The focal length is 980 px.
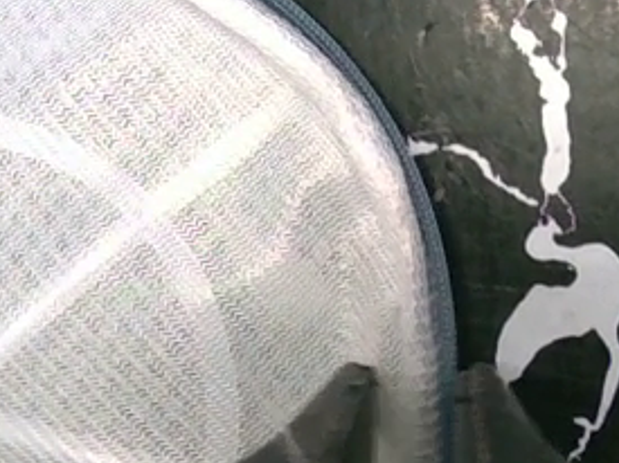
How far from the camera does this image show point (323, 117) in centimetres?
15.1

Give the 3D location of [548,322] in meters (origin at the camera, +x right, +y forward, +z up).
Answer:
(0.037, 0.146, -0.014)

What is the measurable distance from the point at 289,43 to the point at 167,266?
0.039 meters

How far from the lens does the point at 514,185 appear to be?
0.479 ft

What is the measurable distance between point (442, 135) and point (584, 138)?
22mm

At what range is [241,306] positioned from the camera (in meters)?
0.155

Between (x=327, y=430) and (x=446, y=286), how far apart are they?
44mm

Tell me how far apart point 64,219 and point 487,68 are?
0.228 ft

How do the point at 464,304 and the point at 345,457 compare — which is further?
the point at 464,304

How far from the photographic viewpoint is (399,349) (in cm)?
14.9

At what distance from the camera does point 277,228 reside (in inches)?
6.02

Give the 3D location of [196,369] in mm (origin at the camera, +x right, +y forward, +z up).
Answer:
(-17, 156, -22)

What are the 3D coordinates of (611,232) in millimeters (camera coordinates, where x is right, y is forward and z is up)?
(45, 141, 0)

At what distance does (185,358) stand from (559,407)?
5.9 cm

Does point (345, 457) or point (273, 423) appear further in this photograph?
point (273, 423)

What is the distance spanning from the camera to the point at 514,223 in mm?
146

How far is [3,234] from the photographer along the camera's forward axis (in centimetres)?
16.2

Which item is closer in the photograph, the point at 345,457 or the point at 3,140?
the point at 345,457

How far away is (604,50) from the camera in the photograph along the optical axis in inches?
5.50

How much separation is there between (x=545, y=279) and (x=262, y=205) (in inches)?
1.77

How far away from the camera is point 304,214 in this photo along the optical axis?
0.152 meters
